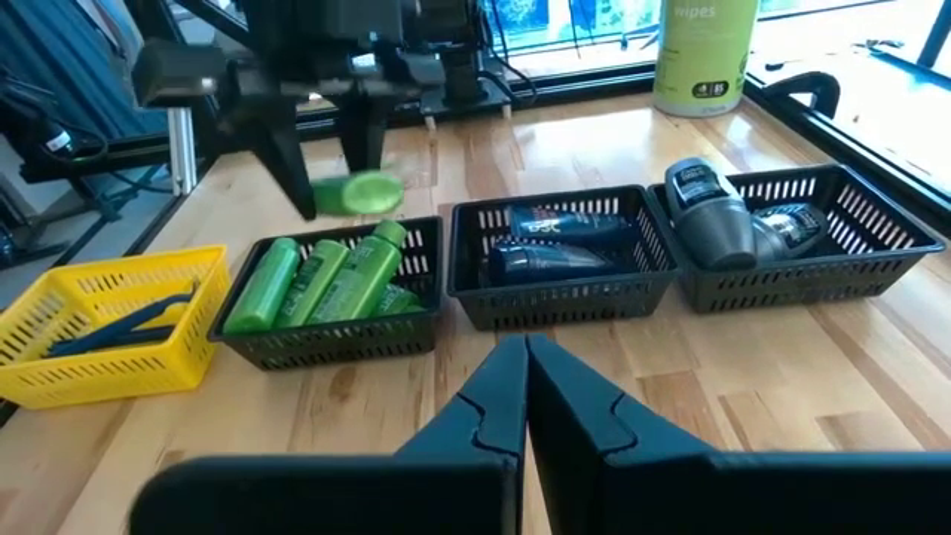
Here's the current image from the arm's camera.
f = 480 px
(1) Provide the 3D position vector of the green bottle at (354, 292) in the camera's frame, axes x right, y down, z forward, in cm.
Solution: (-9.1, 1.7, 33.4)
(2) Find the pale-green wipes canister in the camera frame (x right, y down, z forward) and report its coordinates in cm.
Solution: (23.8, -26.3, 51.9)
